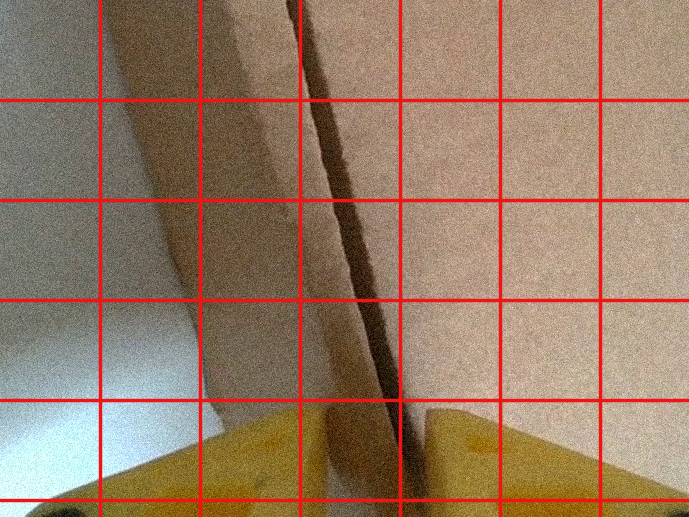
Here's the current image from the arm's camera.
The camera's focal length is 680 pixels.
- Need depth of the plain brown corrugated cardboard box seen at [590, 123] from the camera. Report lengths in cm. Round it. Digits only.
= 13
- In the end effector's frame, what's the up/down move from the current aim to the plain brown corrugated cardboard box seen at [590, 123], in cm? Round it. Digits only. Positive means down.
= -3
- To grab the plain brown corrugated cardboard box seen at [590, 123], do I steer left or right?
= right
